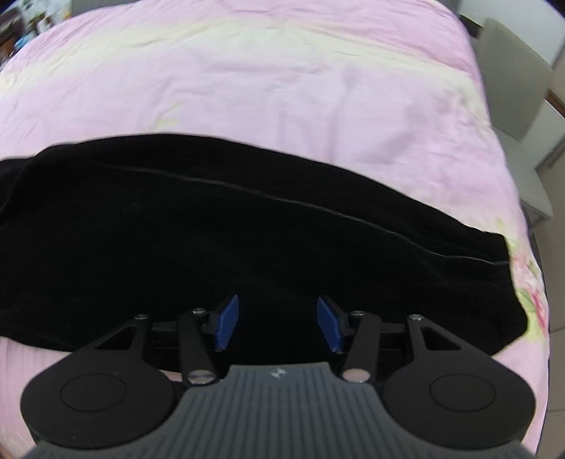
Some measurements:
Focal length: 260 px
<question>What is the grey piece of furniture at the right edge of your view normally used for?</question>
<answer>It is a chair, which is normally used for sitting on.</answer>
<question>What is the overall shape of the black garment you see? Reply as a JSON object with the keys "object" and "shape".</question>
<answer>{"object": "black garment", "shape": "long and flat"}</answer>
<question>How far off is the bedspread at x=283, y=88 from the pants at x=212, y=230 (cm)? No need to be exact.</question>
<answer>roughly 25 cm</answer>
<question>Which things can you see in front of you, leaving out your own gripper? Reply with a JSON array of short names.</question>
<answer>["black garment", "pale pink and yellow cloth", "grey chair"]</answer>
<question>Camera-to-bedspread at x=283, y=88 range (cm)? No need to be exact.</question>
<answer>roughly 35 cm</answer>
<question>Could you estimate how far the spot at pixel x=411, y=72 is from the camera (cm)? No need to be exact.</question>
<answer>roughly 39 cm</answer>
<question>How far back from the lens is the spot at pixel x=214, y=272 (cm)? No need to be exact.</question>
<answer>roughly 22 cm</answer>
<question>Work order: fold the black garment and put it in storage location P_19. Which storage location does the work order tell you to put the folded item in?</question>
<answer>The work order says to put it in storage location P_19.</answer>
